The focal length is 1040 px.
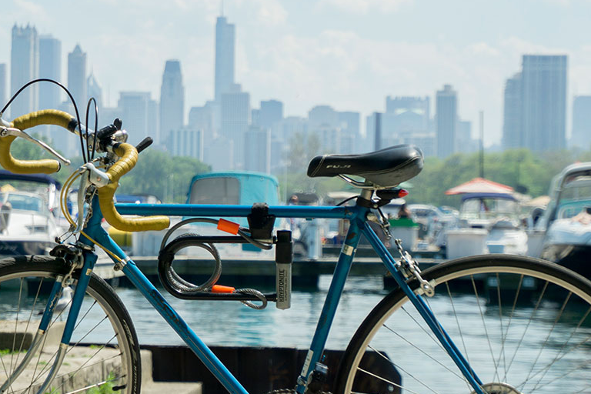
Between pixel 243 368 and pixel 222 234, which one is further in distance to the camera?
pixel 243 368

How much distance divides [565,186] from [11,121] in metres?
24.1

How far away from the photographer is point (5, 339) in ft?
26.4

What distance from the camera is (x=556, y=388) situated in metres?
11.7

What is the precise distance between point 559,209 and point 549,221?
45 cm

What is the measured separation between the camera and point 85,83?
415 cm

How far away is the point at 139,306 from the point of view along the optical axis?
20182 millimetres

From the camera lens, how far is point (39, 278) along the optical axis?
273 cm

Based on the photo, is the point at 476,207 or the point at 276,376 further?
the point at 476,207

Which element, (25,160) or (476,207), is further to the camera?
(476,207)

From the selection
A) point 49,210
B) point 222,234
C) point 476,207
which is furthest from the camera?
point 476,207

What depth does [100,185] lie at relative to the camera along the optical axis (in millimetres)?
2595

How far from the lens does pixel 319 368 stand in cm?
278

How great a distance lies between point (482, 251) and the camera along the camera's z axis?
102ft

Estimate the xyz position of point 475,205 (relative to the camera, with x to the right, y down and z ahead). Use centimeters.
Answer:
(898, 46, 5257)

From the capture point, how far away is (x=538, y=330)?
2159cm

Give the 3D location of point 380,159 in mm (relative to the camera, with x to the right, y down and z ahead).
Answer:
(222, -97, 2741)

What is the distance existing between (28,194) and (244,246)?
72.5ft

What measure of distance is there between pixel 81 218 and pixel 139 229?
0.18 m

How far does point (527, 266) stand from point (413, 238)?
3700 cm

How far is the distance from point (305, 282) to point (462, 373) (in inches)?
849

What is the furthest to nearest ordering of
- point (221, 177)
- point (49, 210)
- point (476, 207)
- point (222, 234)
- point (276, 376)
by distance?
point (476, 207), point (49, 210), point (221, 177), point (276, 376), point (222, 234)

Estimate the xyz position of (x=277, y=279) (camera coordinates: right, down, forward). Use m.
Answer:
(-0.05, 0.22, 2.72)
